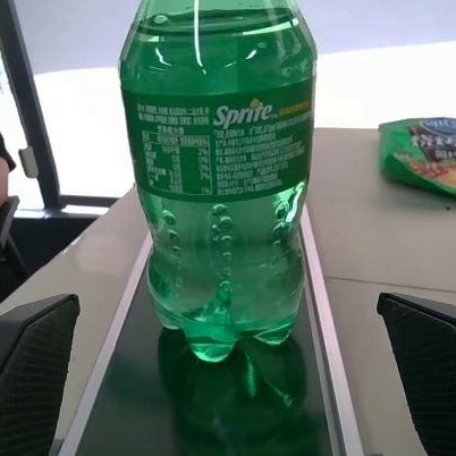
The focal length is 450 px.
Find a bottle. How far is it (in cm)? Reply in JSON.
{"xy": [222, 121], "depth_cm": 13.1}
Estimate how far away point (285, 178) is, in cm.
14.8
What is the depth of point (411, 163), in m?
0.45
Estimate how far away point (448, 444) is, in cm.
7.6
